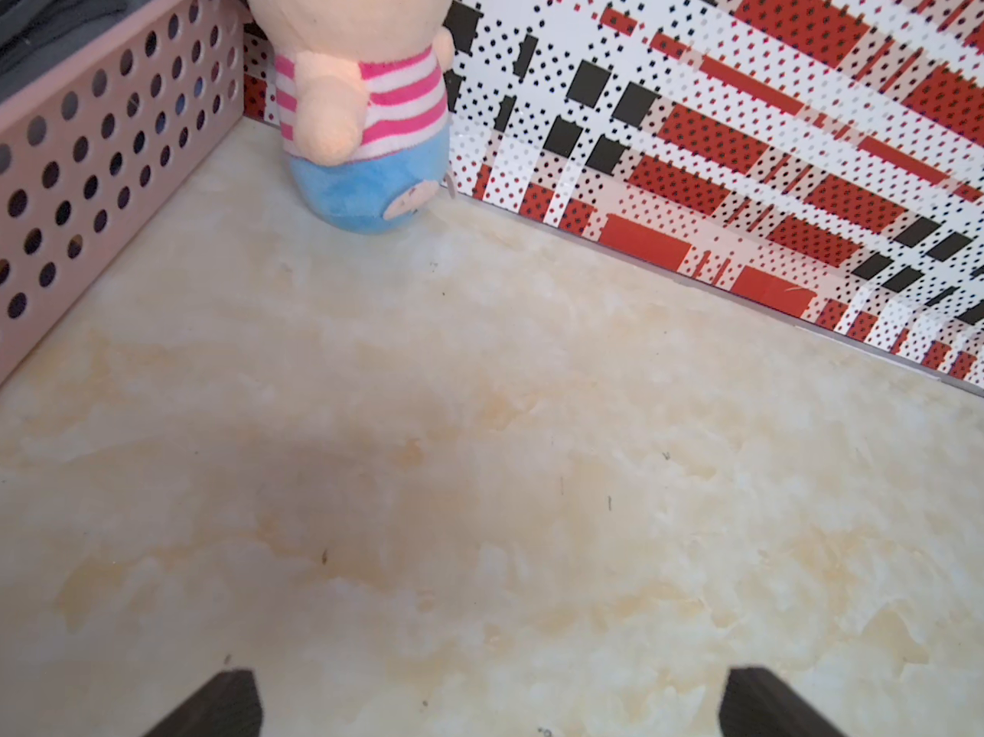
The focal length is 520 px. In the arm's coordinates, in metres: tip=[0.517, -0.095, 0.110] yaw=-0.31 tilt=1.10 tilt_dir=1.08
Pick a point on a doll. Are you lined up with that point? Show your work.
Doll: pixel (346, 10)
Going straight down, the gripper lands at: (388, 732)
Offset right in the image: about -0.056 m
Offset up in the image: about 0.198 m
Image right, in the arm's axes = (cos(yaw), sin(yaw)) = (cos(-0.31), sin(-0.31)) = (0.952, -0.305)
Image up, in the arm's axes = (-sin(yaw), cos(yaw)) = (0.305, 0.952)
Move = offset right * image right + offset up * image up = -0.056 * (0.952, -0.305) + 0.198 * (0.305, 0.952) = (0.007, 0.206) m
New position = tip + move = (0.517, -0.095) + (0.007, 0.206) = (0.524, 0.111) m
Distance to move = sqrt(0.007^2 + 0.206^2) = 0.206 m
Lined up (within 0.02 m)? 0.206 >= 0.02, so no
